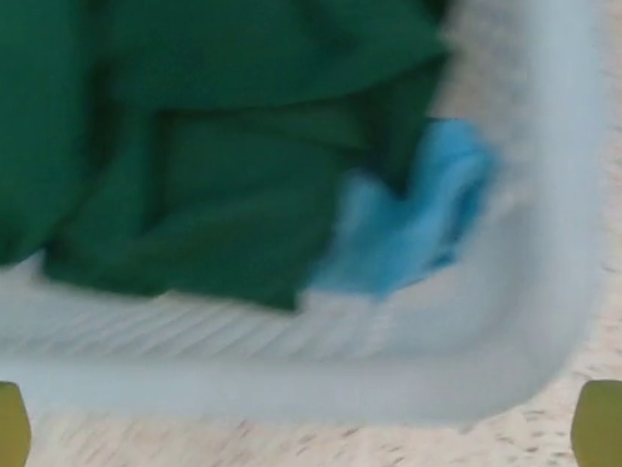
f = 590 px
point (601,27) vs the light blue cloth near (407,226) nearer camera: light blue cloth near (407,226)
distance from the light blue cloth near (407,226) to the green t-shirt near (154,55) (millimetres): 107
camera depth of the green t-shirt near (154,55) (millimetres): 202
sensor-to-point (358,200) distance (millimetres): 199
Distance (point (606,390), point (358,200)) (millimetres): 119
